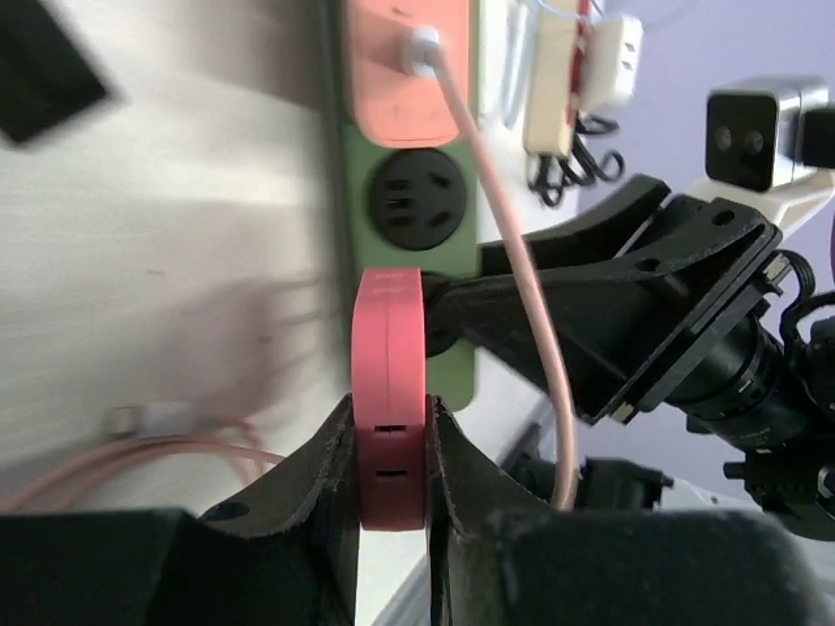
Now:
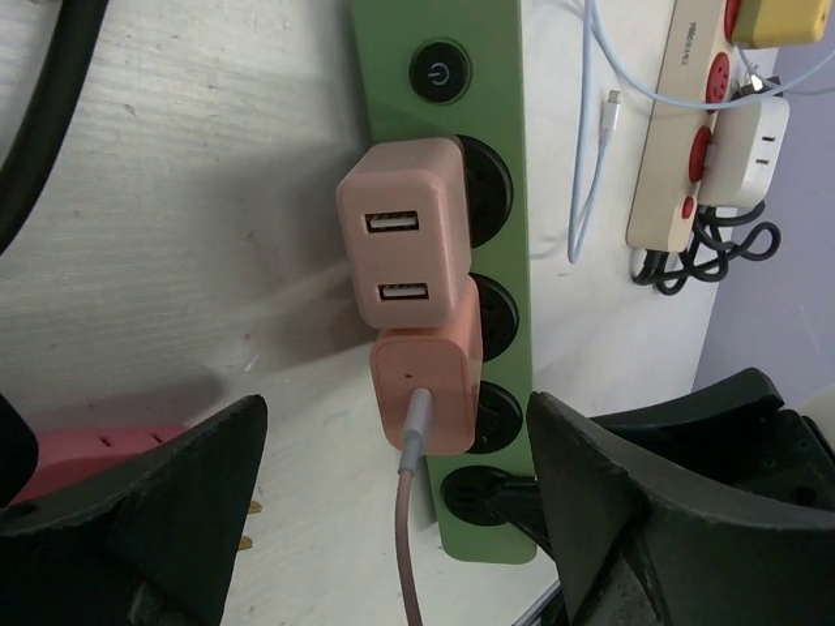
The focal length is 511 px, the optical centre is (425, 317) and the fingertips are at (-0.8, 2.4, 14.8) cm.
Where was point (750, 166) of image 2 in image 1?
[619, 68]
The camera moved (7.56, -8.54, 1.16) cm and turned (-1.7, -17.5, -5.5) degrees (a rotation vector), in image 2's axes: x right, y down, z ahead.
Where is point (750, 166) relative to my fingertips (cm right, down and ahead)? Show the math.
Match in image 1: (619, 68)
Lens distortion: small
Without the rotation = (619, 68) rotated by (1.7, 17.5, 5.5) degrees = (866, 29)
Shift in y = 29 - 166 = -137 px
Pixels from centre = 29 - 317 = -288 px
Depth = (focal length * move down - pixels from centre * move ahead) / shift = (511 * (-8.54) - (-288) * 1.16) / (-137) = (-4363.94 - (-334.08)) / (-137) = -4029.86 / (-137) = 29.4 cm
Right of the camera ~ 19.0 cm
Down from the camera ~ -8.8 cm
Offset = (right, down, depth) - fingertips = (19.0, -8.8, 29.4) - (-0.8, 2.4, 14.8) = (19.8, -11.2, 14.6) cm
Between the fingers? no
